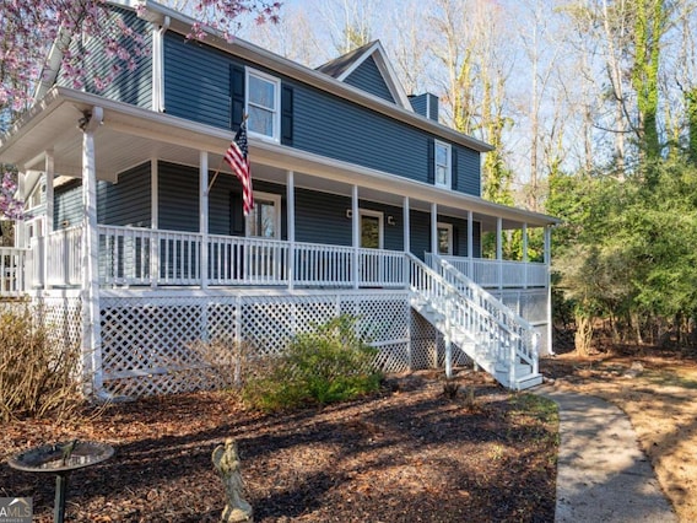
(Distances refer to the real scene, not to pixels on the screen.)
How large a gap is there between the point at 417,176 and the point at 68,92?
11660 millimetres

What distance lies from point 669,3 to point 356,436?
24230 mm

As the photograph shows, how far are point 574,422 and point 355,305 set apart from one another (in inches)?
191

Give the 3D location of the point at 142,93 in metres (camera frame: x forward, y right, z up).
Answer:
(10.80, -4.35, 3.54)

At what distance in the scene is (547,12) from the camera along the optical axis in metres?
27.5

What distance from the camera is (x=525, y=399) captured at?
29.0 ft

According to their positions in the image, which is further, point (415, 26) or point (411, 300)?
point (415, 26)

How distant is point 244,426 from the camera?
6.15 metres

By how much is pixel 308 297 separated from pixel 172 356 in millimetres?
2910

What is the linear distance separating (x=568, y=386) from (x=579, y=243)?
6.97m

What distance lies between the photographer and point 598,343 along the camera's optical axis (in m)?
18.2

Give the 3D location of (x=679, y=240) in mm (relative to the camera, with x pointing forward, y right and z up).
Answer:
(13118, 8488, 552)

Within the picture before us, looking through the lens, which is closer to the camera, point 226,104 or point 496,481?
point 496,481

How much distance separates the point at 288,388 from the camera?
7207 millimetres

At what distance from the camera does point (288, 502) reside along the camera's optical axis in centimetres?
404

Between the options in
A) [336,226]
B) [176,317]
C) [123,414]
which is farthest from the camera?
[336,226]

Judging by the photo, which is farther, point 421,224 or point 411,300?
point 421,224

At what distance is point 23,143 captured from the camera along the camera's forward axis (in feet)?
28.9

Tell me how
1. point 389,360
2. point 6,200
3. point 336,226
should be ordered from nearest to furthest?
point 6,200 → point 389,360 → point 336,226

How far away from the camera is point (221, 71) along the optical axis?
1143 cm

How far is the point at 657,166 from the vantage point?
14547mm

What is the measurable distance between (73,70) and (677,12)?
24837 millimetres

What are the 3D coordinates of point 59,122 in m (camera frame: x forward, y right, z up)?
(7.70, -4.36, 2.10)
